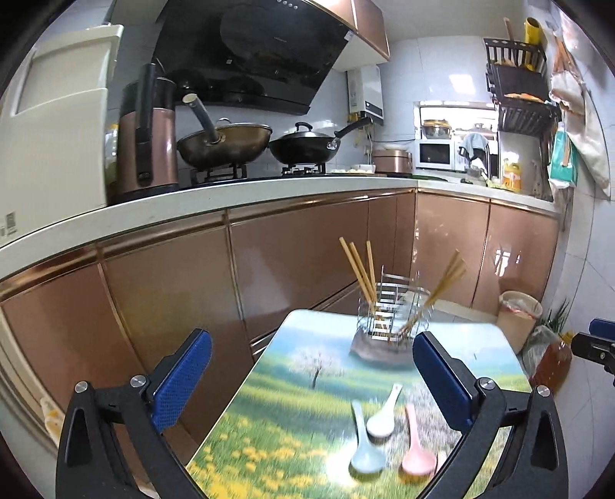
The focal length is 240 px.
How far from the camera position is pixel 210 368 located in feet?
1.57

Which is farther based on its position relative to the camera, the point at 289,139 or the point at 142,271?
the point at 289,139

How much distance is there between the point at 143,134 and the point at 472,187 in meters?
1.39

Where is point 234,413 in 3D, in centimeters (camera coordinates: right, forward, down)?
(-13.2, 32.8, 26.1)

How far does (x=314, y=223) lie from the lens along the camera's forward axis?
65.1 centimetres

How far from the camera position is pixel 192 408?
1.458 ft

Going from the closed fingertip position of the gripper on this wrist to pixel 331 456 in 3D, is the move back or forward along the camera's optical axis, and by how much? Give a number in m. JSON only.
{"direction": "forward", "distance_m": 0.128}

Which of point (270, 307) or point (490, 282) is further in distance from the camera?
point (490, 282)

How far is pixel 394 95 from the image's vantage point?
1564mm

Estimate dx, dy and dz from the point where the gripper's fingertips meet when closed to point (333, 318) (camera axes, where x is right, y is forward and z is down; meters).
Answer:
(0.056, 0.479, 0.114)

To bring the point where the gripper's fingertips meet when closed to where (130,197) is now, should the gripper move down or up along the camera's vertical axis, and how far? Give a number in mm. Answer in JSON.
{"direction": "up", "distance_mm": 154}

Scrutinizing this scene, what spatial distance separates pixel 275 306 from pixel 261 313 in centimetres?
4.5

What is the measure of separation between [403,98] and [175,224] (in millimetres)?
2023

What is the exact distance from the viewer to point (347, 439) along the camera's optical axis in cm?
28.6

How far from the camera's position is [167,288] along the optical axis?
0.38m

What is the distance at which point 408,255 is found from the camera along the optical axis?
1327 mm

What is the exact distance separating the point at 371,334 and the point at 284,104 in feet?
3.83

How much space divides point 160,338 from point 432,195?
4.572ft

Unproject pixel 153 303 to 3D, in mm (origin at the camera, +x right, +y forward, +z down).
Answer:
(-292, 359, 77)

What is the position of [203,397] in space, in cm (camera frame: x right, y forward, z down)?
(-27.0, 46.9, 33.8)

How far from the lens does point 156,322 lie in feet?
1.21

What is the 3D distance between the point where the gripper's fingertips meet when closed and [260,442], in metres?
0.30

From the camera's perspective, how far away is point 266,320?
0.59 meters

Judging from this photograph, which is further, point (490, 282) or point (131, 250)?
point (490, 282)

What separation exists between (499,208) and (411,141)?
0.99 meters

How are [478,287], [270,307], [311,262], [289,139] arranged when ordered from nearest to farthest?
[270,307]
[311,262]
[289,139]
[478,287]

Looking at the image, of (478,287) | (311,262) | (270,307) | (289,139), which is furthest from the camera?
(478,287)
